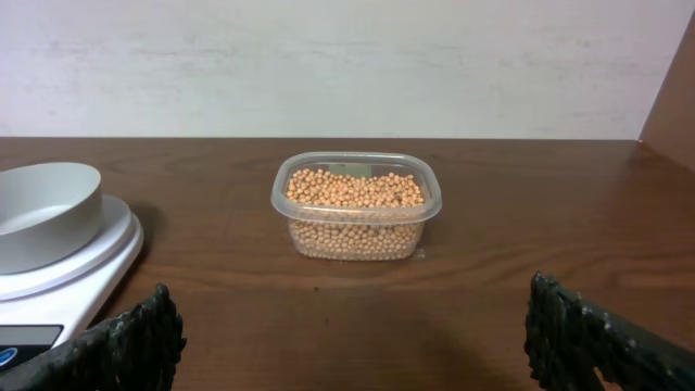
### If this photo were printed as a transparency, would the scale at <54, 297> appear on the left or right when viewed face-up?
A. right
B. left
B.

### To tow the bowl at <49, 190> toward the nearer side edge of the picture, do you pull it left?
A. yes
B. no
A.

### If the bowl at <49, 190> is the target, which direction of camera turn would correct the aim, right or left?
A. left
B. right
A.

